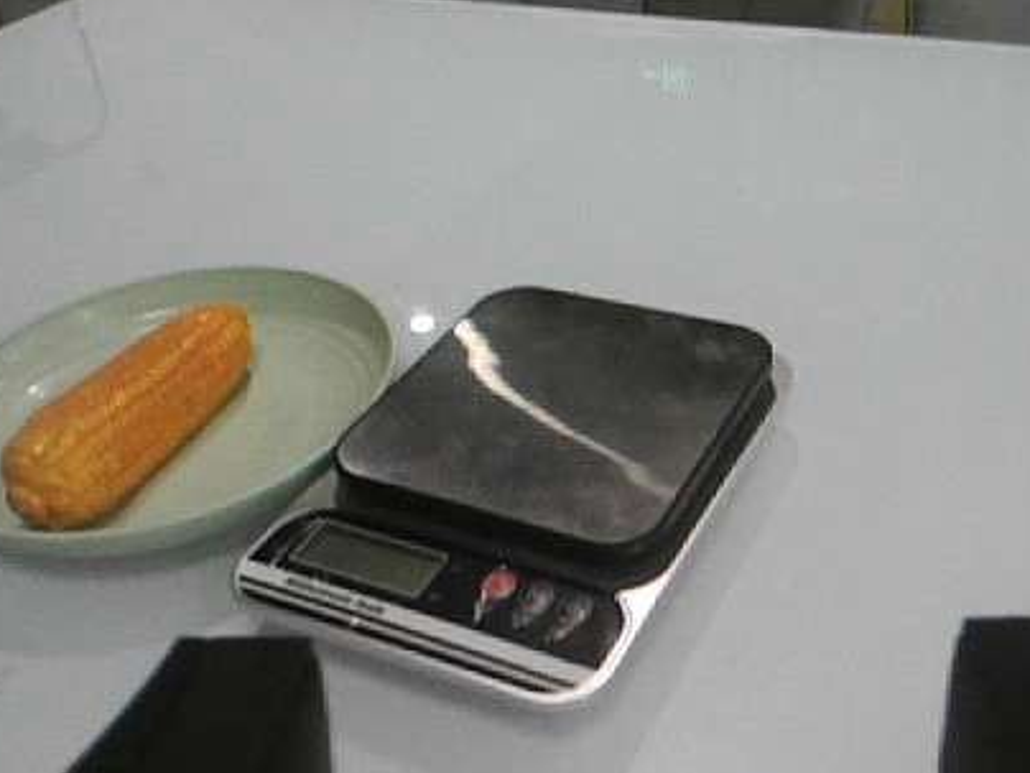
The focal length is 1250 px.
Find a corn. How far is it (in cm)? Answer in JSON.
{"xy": [113, 429], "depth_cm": 49.4}
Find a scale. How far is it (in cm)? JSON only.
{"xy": [531, 480], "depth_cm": 44.9}
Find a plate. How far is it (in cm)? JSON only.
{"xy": [322, 343], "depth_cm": 59.2}
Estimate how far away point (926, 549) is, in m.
0.46
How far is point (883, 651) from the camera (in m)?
0.42
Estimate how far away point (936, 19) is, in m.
1.07
